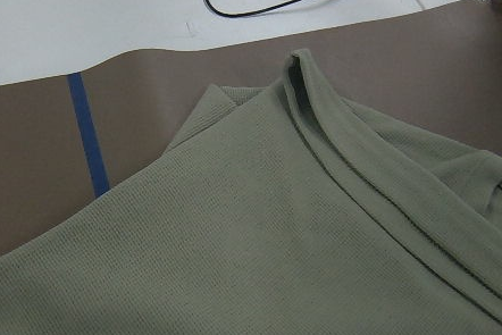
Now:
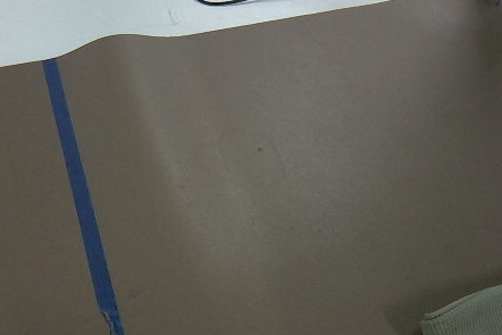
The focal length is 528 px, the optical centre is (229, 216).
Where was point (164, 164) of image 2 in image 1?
[187, 177]
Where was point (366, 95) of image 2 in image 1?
[386, 109]
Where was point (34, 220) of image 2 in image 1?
[61, 233]
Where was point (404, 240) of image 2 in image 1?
[426, 253]
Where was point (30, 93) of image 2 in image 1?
[55, 107]
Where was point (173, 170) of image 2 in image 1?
[196, 183]
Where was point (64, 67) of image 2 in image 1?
[88, 81]
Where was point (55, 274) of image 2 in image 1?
[82, 286]
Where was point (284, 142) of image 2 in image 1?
[305, 155]
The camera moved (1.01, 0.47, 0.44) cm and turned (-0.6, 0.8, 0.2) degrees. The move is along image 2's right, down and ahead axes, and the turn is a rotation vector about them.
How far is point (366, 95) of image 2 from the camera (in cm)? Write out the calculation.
Same point in image 1: (386, 109)
Lens distortion: small
With the camera's turn undone = (386, 109) rotated by (0.6, -0.8, -0.2) degrees = (378, 103)
Disparity in x = 378 - 366 = 12 px
Pixels from centre = 378 - 229 = 149 px
Depth = (focal length * move right - pixels from centre * move ahead) / disparity = (528 * 1.01 - 149 * 0.44) / 12 = (533.28 - 65.56) / 12 = 467.72 / 12 = 39.0 cm
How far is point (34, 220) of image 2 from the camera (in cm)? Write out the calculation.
Same point in image 1: (61, 233)
Lens distortion: small
With the camera's turn undone = (61, 233) rotated by (0.6, -0.8, -0.2) degrees = (53, 228)
Disparity in x = 53 - 34 = 19 px
Pixels from centre = 53 - 229 = -176 px
Depth = (focal length * move right - pixels from centre * move ahead) / disparity = (528 * 1.01 - (-176) * 0.44) / 19 = (533.28 - (-77.44)) / 19 = 610.72 / 19 = 32.1 cm
